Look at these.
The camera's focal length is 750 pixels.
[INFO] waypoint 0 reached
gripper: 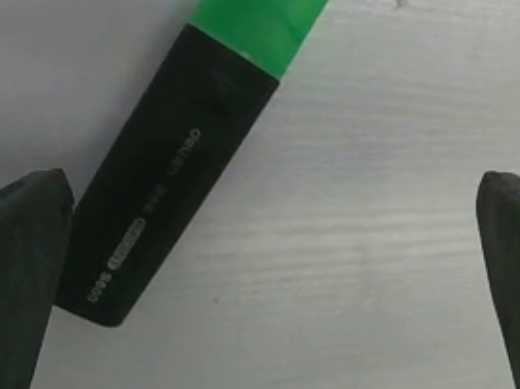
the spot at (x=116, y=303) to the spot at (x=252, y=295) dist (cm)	3.8
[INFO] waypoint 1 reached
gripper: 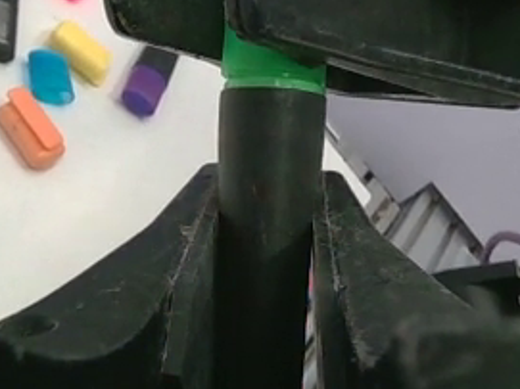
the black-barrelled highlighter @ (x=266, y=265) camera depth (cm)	11.7
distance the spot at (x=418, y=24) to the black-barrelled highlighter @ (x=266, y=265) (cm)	4.8
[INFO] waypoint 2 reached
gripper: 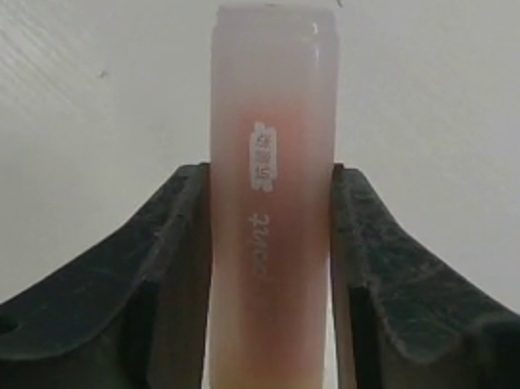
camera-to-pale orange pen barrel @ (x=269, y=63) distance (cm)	13.3
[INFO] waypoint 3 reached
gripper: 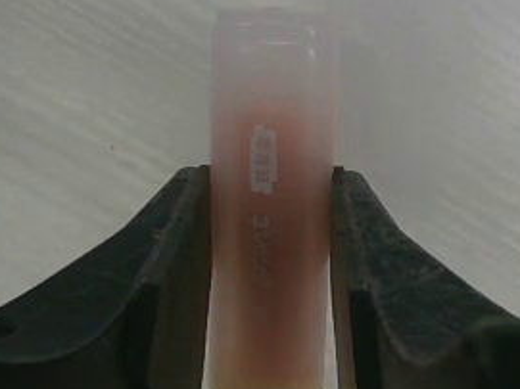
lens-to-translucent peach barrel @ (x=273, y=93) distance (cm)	13.5
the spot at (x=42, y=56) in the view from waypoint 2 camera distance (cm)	26.9
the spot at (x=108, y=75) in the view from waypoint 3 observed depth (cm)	17.7
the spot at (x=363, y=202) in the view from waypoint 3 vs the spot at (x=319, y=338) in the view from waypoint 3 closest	spot at (x=363, y=202) in the view from waypoint 3
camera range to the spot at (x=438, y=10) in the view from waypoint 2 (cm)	31.3
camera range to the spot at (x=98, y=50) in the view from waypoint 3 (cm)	17.6
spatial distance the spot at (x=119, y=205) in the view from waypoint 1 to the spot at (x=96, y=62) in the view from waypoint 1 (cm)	9.7
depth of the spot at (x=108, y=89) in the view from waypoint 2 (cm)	27.7
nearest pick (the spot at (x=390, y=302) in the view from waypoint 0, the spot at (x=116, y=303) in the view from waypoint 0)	spot at (x=116, y=303) in the view from waypoint 0
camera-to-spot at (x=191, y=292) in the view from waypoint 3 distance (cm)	11.4
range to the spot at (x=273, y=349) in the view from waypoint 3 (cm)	15.1
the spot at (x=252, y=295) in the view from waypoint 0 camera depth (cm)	20.7
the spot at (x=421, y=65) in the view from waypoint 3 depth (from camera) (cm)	17.2
